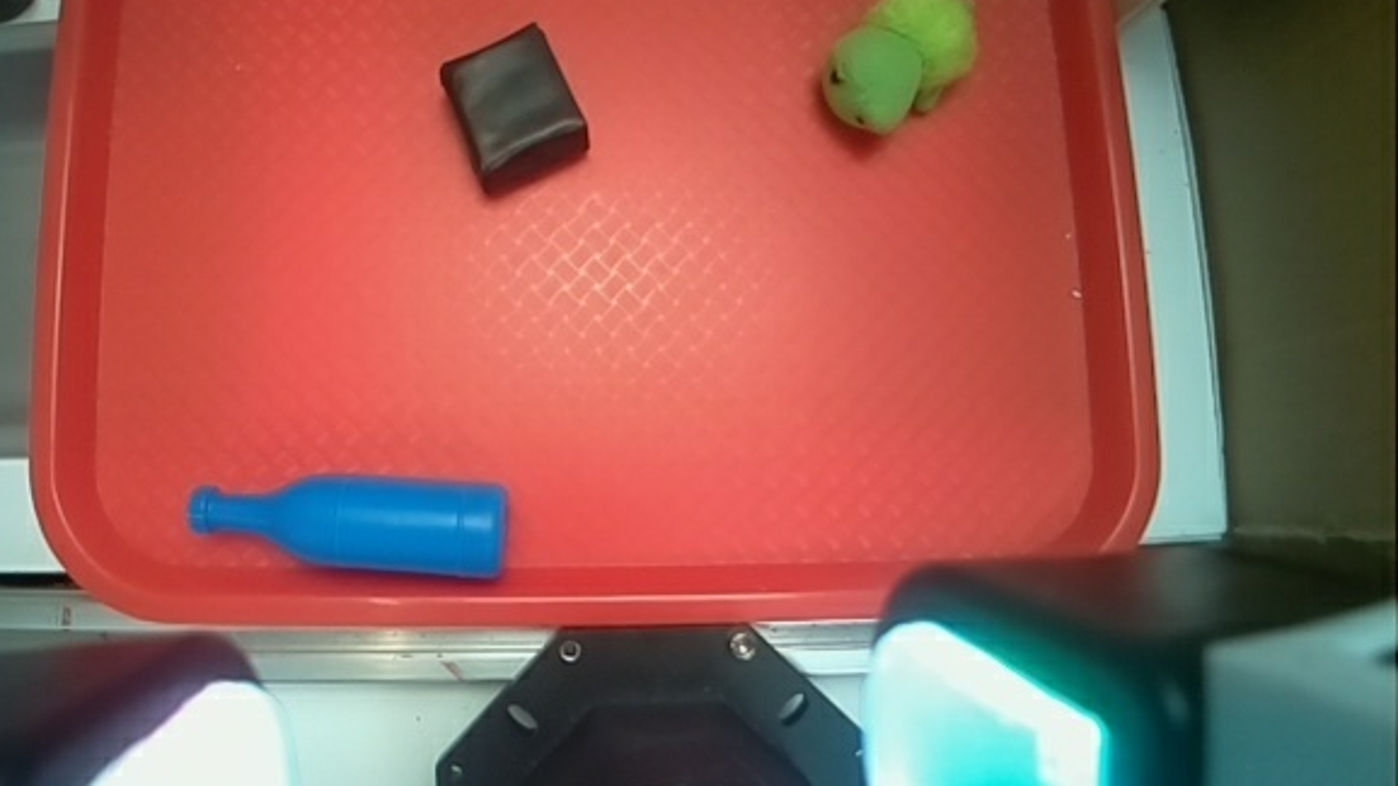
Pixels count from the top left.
To help a person at the camera spot the black block @ x=516, y=105, should I tell them it's left or right of the green animal?
=> left
To slide the blue bottle-shaped pin away from the centre of the photo, which side of it should you push on, right or left?
=> right
Suppose two grippers wait at opposite side edges of the image. Which one, right or left, has the shorter reach to the blue bottle-shaped pin?
=> left
Trimming the picture strip by strip from its top, does the blue bottle-shaped pin survive longer than the green animal?
=> yes
With zero at the image's left edge, would a horizontal ruler reading at the black block @ x=516, y=105 exceed one at the green animal?
=> no
